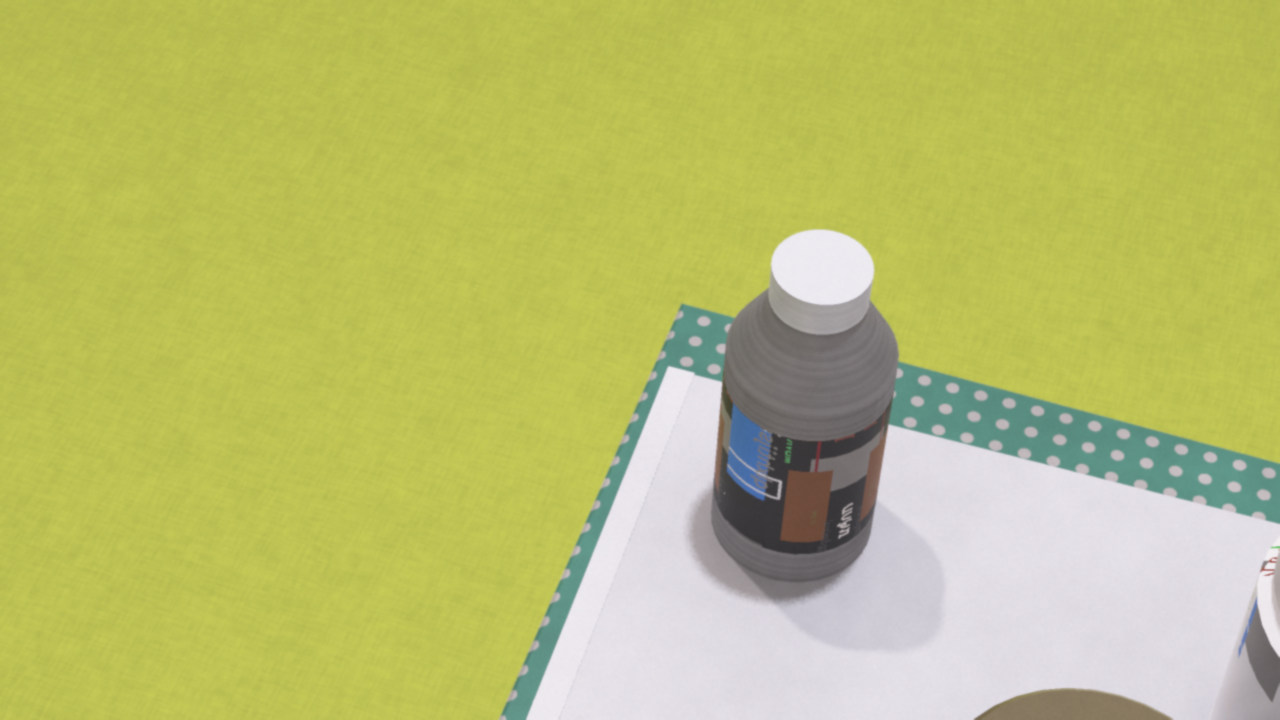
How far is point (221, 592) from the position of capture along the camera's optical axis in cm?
201.6

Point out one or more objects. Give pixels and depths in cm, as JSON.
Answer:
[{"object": "bottle", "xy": [804, 413], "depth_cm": 80.0}]

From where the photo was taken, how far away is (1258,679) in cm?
75.9

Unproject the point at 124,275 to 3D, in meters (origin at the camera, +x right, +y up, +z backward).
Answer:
(-0.425, 0.070, -2.223)

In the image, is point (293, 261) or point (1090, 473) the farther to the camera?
point (293, 261)

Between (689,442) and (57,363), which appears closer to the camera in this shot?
(689,442)

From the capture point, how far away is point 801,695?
834mm

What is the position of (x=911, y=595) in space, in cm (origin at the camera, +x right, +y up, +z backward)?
(8.7, -7.5, -86.0)

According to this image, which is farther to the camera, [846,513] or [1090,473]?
[1090,473]

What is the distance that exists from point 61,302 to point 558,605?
3.653 ft

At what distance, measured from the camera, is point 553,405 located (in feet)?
7.044

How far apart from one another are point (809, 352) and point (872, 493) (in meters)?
0.075

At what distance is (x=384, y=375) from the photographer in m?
2.162

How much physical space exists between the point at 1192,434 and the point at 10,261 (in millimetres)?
974

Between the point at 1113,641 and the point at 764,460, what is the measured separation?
129mm

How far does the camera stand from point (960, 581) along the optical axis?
865 mm

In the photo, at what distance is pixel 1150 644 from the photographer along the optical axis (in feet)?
2.792

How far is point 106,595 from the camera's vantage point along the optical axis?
2.011m
